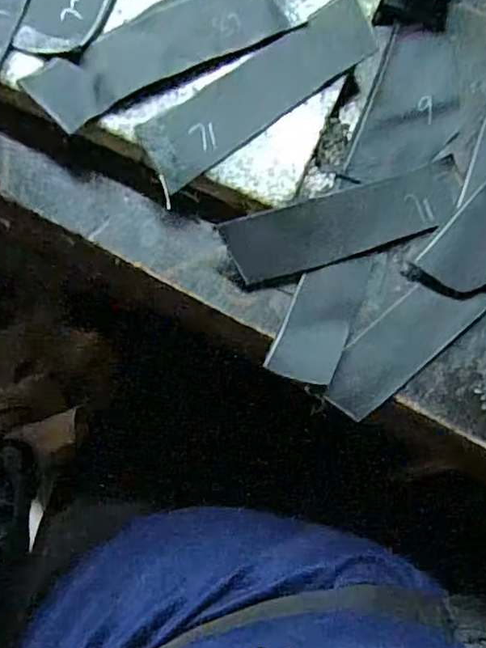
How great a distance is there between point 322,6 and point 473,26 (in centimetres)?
8.4

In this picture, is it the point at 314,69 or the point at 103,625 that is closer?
the point at 314,69

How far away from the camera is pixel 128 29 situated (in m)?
0.276

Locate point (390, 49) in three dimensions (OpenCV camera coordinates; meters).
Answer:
(0.072, -0.132, 0.307)

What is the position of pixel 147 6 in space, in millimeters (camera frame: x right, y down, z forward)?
(-41, -138, 280)

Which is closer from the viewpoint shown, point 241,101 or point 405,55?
point 241,101

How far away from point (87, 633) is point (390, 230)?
10.29 inches

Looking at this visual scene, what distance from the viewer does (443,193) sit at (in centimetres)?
28.9

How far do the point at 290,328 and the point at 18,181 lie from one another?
0.140 metres

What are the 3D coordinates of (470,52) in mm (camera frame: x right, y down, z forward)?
(112, -132, 309)

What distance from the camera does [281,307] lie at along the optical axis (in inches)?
10.85

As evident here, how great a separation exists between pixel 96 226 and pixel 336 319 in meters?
0.116

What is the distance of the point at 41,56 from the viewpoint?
270 mm

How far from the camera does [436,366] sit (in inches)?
10.74

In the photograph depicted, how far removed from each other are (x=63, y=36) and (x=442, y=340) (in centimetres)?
21.2

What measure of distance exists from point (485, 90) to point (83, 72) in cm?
18.9

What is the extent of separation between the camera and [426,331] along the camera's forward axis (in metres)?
0.275

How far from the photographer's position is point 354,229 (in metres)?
0.278

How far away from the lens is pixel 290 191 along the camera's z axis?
0.269m

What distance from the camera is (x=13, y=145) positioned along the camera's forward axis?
283 mm

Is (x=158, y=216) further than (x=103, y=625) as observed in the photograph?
No
